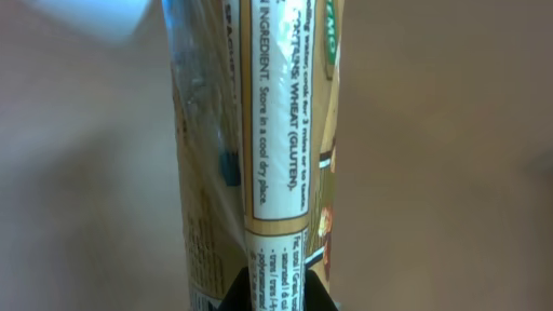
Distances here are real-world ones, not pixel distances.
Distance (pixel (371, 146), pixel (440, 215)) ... 173 mm
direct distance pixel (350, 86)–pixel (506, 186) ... 408 mm
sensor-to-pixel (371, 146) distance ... 473 mm
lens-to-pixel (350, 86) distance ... 464 mm
